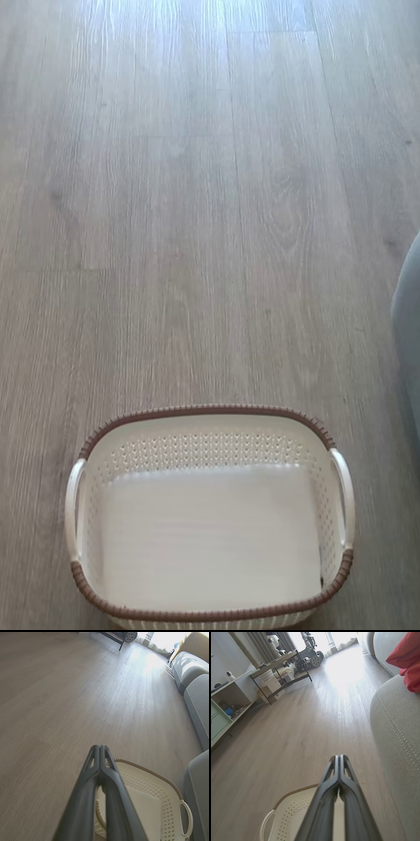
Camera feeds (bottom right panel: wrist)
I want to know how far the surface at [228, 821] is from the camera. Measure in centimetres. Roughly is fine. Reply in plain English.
From where the picture was taken, the surface at [228, 821] is about 85 centimetres away.
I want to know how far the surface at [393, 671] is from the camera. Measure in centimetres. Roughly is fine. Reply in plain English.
From where the picture was taken, the surface at [393, 671] is about 93 centimetres away.
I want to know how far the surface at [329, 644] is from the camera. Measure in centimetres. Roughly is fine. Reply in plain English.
From where the picture was taken, the surface at [329, 644] is about 341 centimetres away.
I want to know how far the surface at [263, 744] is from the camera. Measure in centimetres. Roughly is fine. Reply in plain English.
From where the picture was taken, the surface at [263, 744] is about 138 centimetres away.
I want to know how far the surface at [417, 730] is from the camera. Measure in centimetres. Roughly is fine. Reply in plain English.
From where the picture was taken, the surface at [417, 730] is about 22 centimetres away.
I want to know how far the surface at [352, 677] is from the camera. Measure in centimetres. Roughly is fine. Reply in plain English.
From where the picture was taken, the surface at [352, 677] is about 160 centimetres away.
